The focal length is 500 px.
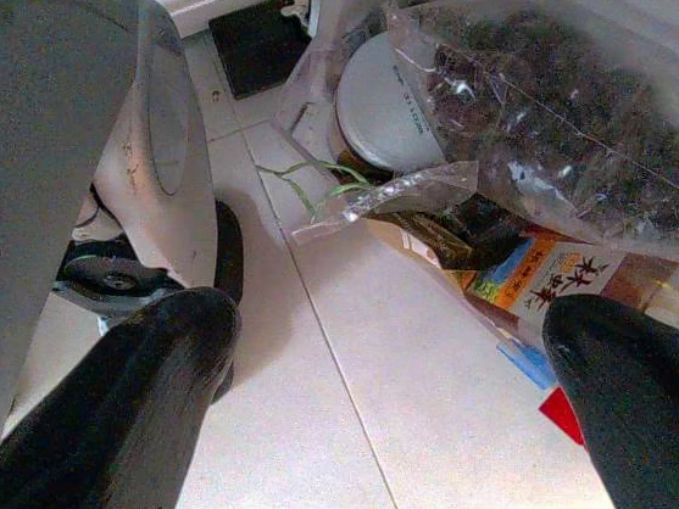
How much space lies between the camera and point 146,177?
0.737ft

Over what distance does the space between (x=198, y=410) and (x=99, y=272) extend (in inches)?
9.35

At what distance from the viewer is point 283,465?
21.30 inches

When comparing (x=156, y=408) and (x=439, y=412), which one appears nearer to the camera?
(x=156, y=408)

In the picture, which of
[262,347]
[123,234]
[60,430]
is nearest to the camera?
[60,430]

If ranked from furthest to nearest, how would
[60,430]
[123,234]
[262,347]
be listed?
[262,347] > [123,234] > [60,430]

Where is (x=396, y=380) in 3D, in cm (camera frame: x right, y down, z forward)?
(6.3, 13.9, 54.2)

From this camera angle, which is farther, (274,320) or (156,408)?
(274,320)

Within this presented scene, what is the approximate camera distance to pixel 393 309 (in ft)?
1.77

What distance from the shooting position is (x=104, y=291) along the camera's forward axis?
320mm

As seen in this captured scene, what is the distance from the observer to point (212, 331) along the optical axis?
0.09 metres

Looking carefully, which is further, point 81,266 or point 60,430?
point 81,266

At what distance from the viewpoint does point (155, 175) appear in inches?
9.05

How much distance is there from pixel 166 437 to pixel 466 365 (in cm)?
50.5

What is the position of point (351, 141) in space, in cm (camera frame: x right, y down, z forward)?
(0.8, -7.0, 30.5)

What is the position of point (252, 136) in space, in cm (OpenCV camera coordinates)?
(-9.4, -12.9, 54.4)

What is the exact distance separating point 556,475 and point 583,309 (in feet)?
1.82

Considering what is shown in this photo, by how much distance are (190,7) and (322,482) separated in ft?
1.63

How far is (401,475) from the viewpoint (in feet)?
1.78

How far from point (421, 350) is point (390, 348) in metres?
0.03

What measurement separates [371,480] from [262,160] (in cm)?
37.3

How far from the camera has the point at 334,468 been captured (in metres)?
0.54

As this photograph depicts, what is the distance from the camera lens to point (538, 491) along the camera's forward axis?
0.55 metres
